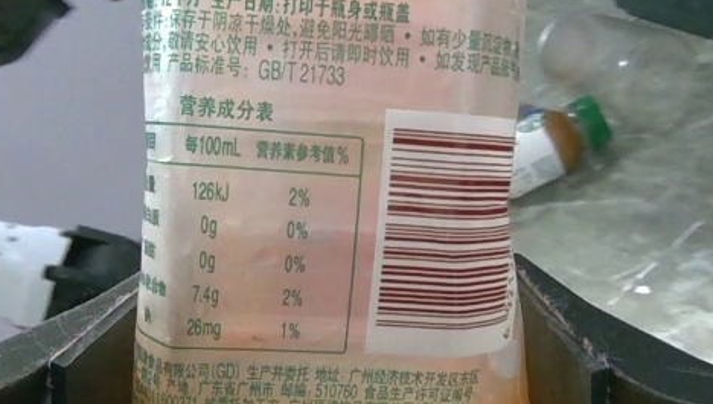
pixel 532,223 depth (from camera):
492 millimetres.
pixel 44,270 depth (from camera):
478 millimetres.
pixel 384,249 depth (from camera):
84 millimetres.
pixel 99,348 depth (from camera):
97 millimetres.
pixel 227,301 depth (from camera):
84 millimetres.
pixel 239,325 depth (from camera):
84 millimetres.
pixel 412,325 depth estimate:
85 millimetres.
